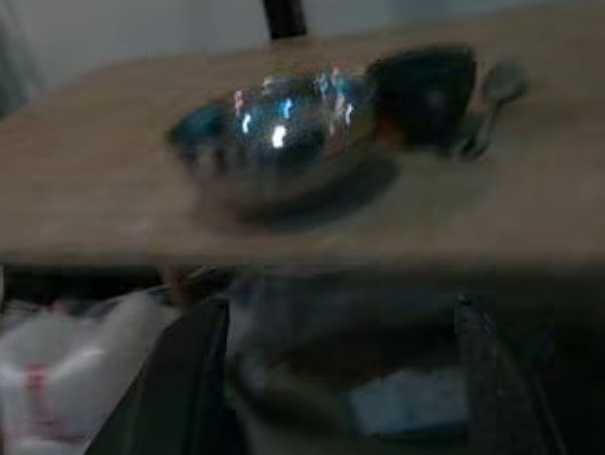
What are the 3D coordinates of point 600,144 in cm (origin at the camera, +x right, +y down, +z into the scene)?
(21.4, -6.0, 53.6)

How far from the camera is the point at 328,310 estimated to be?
876 millimetres

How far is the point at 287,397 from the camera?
0.834 m

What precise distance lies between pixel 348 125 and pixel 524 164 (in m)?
0.130

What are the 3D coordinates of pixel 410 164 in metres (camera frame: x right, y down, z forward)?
(0.084, -0.050, 0.577)

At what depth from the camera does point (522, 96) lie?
0.654 meters

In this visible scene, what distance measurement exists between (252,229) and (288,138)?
71mm

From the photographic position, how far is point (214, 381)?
91 millimetres

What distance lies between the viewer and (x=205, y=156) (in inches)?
21.09

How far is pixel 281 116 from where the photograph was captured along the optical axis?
1.932 ft

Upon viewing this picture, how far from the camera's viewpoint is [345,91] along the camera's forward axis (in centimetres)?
56.8

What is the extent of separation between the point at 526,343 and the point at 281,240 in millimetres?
423

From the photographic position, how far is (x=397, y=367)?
78.2 centimetres

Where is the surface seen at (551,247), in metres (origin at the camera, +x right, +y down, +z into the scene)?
(0.146, 0.011, 0.436)

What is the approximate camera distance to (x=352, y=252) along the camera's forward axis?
480 mm

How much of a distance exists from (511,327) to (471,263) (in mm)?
362

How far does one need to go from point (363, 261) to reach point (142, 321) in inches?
31.71
